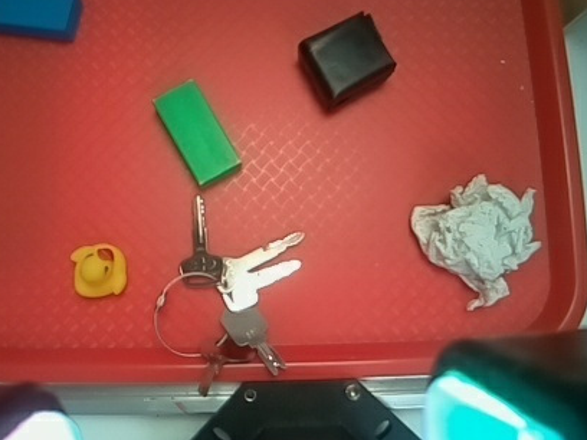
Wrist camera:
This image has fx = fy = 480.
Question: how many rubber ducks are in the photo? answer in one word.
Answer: one

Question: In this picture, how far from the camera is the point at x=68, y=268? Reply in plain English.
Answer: 28.4 cm or so.

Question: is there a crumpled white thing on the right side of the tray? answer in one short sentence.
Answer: yes, there's a crumpled white wad on the right side.

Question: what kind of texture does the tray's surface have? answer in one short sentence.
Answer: it has a raised, woven-looking crisscross texture.

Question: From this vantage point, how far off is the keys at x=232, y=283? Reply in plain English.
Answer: 28.6 cm, roughly.

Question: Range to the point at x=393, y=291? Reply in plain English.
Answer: Its depth is about 29.9 cm.

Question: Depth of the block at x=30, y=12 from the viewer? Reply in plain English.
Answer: Somewhere near 29.5 cm.

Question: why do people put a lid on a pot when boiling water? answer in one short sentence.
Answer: it traps the heat so the water boils faster.

